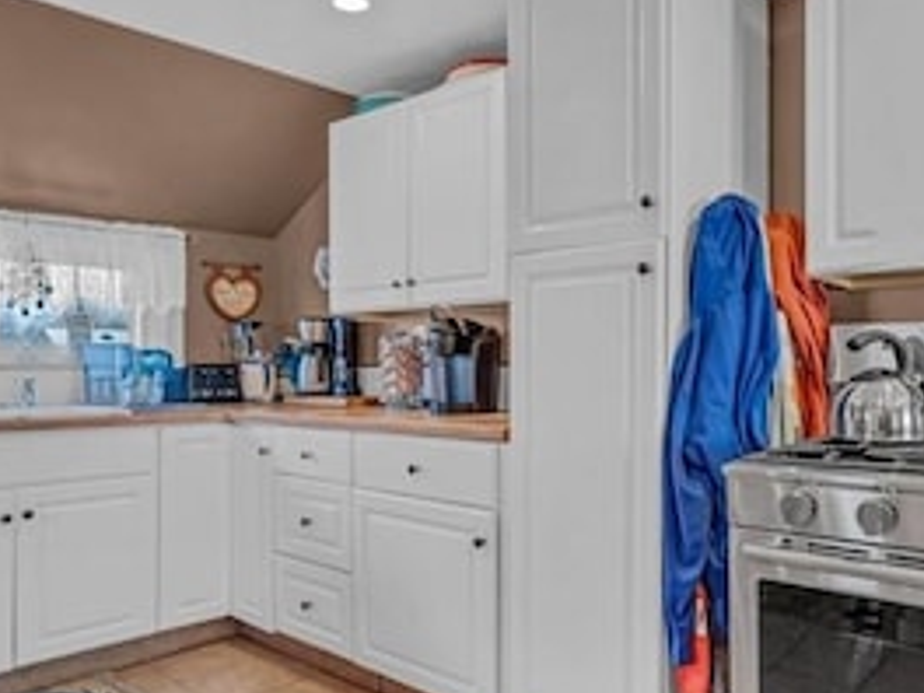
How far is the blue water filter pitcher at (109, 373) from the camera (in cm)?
344.5
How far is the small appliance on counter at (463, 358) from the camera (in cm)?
276.9
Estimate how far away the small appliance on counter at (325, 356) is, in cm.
361.1
